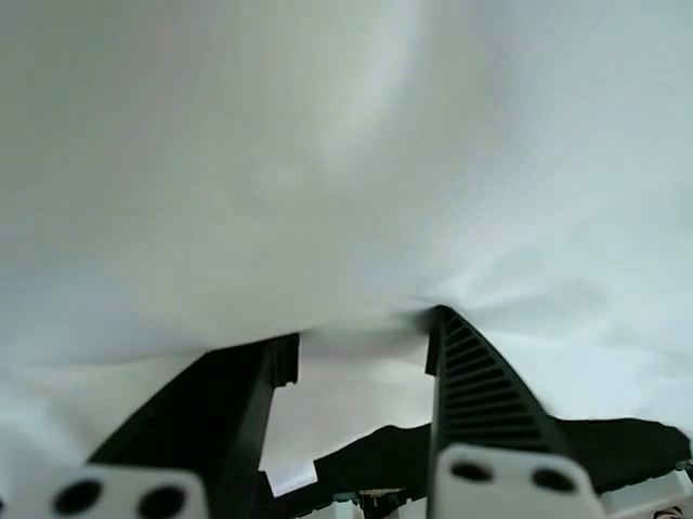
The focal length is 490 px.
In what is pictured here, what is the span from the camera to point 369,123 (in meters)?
0.099

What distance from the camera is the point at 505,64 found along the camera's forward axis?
0.306ft

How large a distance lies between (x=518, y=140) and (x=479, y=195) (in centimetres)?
1.5

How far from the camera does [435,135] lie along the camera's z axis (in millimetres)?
103

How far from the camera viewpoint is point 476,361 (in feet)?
0.415

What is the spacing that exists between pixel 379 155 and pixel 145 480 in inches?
3.01

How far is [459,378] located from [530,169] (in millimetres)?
53

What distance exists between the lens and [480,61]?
9.3 cm

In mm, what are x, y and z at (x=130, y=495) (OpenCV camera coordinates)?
(-35, 42, 84)

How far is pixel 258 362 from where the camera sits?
0.130m

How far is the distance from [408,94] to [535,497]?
7.7 centimetres

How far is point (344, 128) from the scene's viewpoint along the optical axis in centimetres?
10.0

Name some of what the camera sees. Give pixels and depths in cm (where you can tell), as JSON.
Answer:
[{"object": "small white tag", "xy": [290, 477]}, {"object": "white cloth shirt", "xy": [347, 161], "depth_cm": 10.4}]

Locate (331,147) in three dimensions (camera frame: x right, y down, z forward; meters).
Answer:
(-0.001, -0.022, 0.103)

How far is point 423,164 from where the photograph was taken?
0.107 metres
